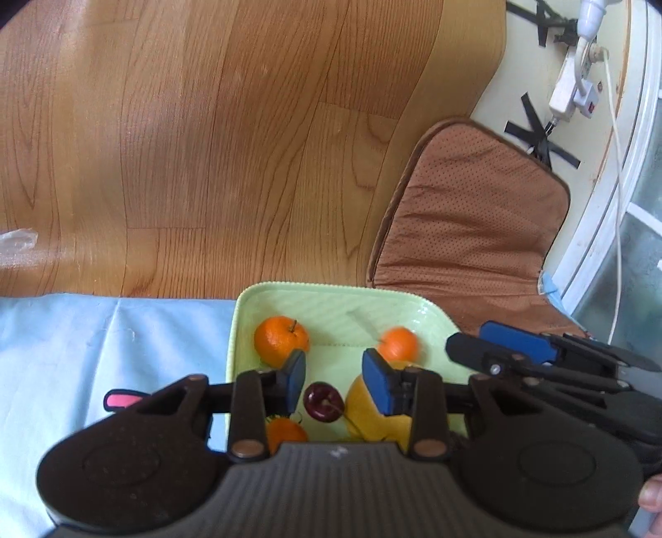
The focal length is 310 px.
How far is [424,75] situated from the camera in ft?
0.789

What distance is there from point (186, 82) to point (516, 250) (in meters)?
0.496

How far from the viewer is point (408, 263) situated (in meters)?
0.372

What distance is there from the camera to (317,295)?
0.803 ft

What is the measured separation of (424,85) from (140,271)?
342 mm

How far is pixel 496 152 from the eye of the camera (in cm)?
31.7

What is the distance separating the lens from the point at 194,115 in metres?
0.215

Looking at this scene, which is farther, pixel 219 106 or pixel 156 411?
pixel 219 106

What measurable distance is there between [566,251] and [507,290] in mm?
254

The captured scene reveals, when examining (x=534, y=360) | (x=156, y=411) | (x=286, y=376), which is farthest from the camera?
(x=534, y=360)

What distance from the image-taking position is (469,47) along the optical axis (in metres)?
0.221

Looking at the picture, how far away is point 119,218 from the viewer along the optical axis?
0.816 feet

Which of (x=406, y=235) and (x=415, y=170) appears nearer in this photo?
(x=415, y=170)

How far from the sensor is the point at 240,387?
0.089m

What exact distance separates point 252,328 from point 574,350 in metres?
0.220

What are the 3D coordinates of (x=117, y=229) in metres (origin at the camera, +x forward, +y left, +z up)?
(0.254, 0.227, 0.056)

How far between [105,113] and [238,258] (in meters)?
0.208

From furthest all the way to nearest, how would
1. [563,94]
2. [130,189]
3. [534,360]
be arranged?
[563,94], [130,189], [534,360]

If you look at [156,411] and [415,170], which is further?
[415,170]

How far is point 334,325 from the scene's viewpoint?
25.6cm

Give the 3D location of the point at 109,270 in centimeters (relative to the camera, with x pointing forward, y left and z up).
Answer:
(25.4, 23.8, 1.5)

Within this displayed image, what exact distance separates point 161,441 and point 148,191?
0.885 ft

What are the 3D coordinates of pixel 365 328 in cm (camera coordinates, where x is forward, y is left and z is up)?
(26.5, -2.3, -3.8)
